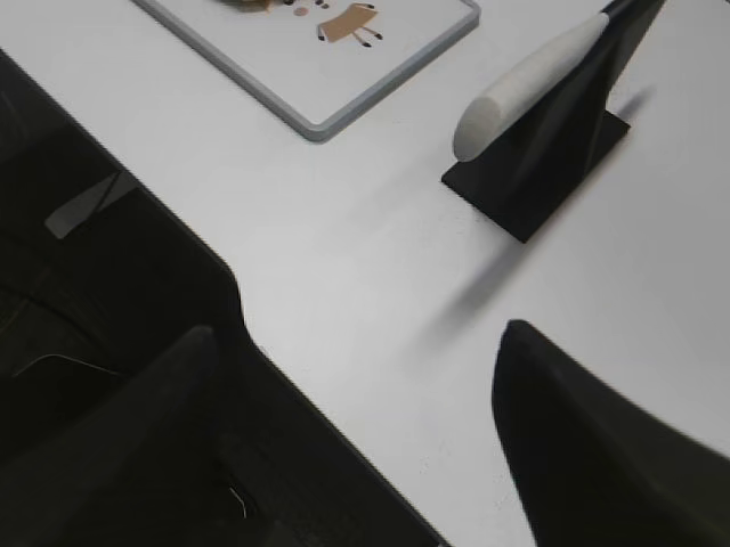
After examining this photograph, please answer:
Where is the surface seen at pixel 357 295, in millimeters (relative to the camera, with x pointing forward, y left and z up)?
(369, 6, -29)

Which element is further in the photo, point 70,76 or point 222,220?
point 70,76

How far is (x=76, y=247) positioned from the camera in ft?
3.731

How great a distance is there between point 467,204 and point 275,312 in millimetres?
162

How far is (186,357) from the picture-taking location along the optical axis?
0.324ft

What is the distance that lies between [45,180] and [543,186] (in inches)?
44.55

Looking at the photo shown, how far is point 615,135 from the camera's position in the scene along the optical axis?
1.495ft

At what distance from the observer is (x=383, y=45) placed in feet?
1.563

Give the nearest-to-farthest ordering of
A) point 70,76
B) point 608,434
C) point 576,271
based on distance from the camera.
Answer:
point 608,434, point 576,271, point 70,76

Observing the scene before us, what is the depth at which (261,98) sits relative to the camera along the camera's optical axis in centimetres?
43.9

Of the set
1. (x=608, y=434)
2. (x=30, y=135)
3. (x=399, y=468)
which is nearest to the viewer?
(x=608, y=434)

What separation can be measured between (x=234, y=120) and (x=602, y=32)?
10.28 inches

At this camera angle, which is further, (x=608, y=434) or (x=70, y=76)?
(x=70, y=76)

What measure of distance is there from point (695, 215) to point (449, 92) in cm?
21.2

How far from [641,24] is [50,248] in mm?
1125

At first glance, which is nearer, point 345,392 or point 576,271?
point 345,392

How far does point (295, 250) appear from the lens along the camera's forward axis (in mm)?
381

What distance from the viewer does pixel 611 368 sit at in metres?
0.362

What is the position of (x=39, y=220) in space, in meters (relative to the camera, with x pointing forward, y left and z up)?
(1.157, 0.672, 0.065)

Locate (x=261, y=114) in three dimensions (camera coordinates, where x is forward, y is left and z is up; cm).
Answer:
(43.5, 8.2, 10.7)

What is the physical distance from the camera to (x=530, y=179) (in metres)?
0.420

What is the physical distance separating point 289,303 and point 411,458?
121mm

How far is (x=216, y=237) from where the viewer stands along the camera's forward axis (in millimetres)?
380
